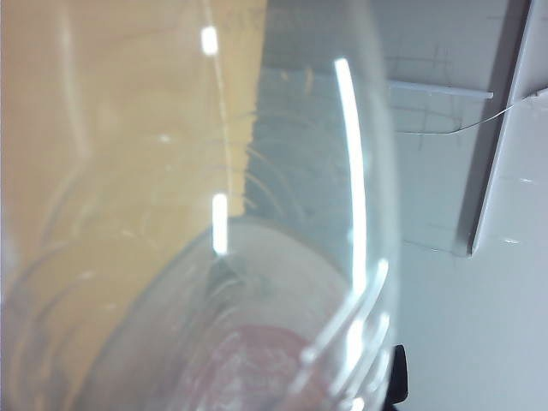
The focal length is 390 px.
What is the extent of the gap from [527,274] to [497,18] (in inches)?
39.18

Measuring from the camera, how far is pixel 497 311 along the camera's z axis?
1629 millimetres

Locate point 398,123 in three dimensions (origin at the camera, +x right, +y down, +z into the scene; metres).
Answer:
(0.478, -0.321, 1.558)

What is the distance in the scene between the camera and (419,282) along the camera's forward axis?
167.0cm

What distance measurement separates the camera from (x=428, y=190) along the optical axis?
1.58m

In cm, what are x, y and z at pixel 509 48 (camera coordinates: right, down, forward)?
(84.3, -57.1, 143.1)

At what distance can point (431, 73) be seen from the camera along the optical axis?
1.50m

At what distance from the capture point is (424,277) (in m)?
1.66

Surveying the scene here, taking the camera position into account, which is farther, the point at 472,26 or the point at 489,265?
the point at 489,265

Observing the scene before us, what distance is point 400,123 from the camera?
5.105 ft

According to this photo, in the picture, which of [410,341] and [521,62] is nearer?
[521,62]

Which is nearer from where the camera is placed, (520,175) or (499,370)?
(520,175)

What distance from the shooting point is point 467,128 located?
1510 millimetres

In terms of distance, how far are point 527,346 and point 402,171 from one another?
0.91m

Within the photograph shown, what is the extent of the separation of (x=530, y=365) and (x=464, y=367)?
0.870 ft

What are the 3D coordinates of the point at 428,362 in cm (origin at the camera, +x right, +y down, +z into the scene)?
(65.7, 69.5, 171.8)

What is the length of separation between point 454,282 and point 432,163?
0.51 meters

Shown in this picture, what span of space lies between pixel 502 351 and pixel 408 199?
30.08 inches

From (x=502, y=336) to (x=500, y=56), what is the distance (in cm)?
112.9

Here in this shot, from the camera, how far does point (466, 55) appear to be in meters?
1.47

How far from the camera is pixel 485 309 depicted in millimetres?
1636
